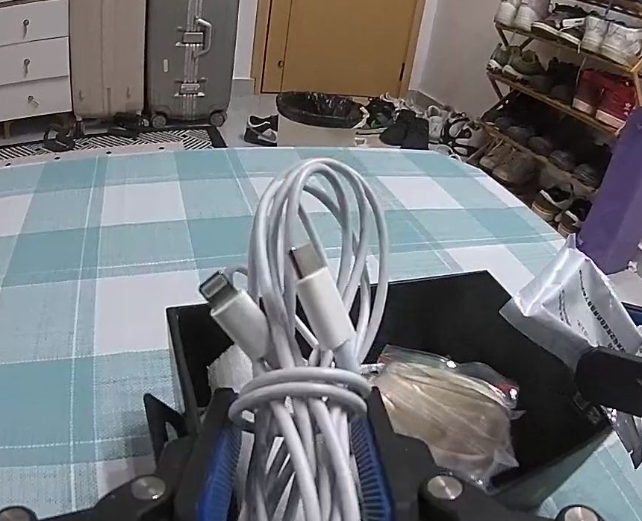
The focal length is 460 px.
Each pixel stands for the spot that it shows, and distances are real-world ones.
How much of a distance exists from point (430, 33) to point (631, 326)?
263.1 cm

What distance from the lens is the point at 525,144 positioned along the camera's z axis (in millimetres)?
1541

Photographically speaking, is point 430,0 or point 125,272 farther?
point 430,0

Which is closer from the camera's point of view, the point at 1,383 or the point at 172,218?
the point at 1,383

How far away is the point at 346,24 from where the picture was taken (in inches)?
86.64

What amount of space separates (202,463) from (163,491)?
0.037ft

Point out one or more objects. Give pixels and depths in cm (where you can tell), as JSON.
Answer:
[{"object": "coiled white cable", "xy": [301, 458]}, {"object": "black box", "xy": [458, 302], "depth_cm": 25.0}]

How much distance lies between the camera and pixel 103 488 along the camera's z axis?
178 mm

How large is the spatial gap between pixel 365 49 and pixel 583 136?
1341mm

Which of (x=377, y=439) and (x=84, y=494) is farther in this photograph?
(x=84, y=494)

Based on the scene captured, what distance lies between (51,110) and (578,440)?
1893 millimetres

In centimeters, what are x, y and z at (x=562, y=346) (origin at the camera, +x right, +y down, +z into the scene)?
(7.9, 2.7, 13.3)

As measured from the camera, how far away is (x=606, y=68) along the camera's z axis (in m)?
1.19

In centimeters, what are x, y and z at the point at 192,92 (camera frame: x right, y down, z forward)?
(-49.5, -66.5, 166.1)

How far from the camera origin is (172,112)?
5.542 feet

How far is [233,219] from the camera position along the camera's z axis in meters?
0.39

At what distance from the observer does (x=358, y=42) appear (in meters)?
2.29

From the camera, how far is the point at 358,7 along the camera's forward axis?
2.16 m
